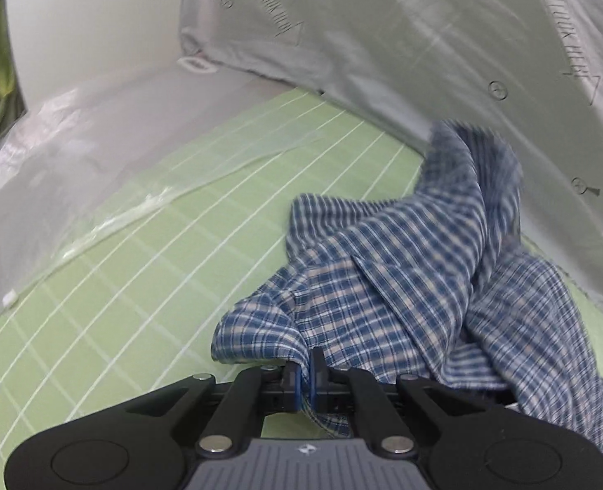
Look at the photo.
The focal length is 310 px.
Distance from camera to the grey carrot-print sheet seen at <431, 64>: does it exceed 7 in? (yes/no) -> yes
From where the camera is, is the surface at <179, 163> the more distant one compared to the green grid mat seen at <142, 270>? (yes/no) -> yes
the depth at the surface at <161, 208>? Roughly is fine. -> 11 in
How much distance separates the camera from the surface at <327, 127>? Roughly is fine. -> 17 in
